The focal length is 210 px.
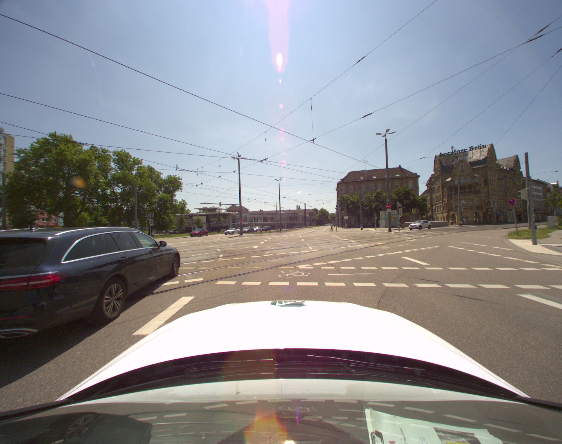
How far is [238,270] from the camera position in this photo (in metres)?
6.83

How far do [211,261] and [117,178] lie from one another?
4698 cm

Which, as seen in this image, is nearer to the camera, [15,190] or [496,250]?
[496,250]

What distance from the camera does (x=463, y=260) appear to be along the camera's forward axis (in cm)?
785

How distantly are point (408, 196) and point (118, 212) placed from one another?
242ft

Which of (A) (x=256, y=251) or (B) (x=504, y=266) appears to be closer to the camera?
(B) (x=504, y=266)

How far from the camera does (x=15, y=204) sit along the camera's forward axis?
34.7 m

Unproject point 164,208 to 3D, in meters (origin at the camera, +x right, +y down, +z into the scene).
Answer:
(-31.82, -3.17, 55.70)

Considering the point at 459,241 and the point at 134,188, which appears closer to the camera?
the point at 459,241

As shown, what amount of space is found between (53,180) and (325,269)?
171 ft

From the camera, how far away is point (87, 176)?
37.8 metres

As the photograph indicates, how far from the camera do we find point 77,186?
37.3 metres

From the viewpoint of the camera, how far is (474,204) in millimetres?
61196

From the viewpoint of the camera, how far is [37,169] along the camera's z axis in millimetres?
41022

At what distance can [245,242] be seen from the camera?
64.3 feet

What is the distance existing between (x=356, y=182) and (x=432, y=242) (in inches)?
2384

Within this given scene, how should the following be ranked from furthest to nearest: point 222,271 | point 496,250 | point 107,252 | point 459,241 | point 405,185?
point 405,185, point 459,241, point 496,250, point 222,271, point 107,252

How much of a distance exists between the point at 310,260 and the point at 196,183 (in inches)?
621

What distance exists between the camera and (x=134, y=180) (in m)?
46.4

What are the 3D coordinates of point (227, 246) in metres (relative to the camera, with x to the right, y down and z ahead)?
(-4.28, 1.90, 15.59)

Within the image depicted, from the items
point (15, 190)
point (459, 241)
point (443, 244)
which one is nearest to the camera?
point (443, 244)

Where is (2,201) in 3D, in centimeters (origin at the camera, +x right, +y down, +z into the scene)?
(-4563, -298, 3392)

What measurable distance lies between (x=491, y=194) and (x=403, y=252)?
86928 millimetres
